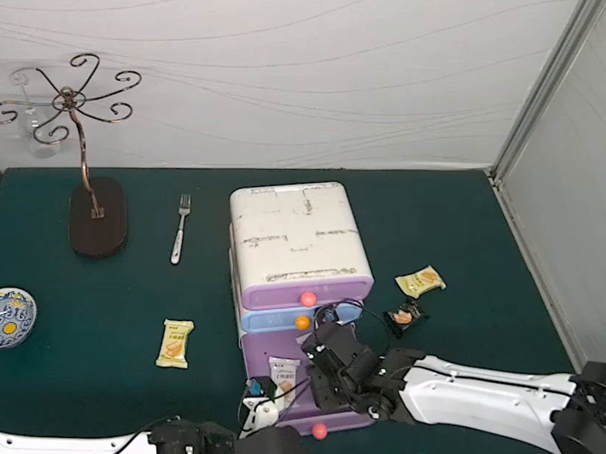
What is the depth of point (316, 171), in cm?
123.9
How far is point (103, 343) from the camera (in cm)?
93.8
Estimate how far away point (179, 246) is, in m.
1.094
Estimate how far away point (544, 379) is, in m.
0.511
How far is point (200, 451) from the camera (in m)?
0.546
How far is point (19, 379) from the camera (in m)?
0.906
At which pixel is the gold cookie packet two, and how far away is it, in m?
(415, 285), 1.031 m
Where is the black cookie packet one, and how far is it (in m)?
(398, 322), 0.984 m
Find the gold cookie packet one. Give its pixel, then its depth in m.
(174, 340), 0.948 m
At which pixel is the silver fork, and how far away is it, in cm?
(184, 206), 116.2 cm
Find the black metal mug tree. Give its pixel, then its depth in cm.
(97, 213), 112.9 cm
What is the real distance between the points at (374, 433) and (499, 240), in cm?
54.1
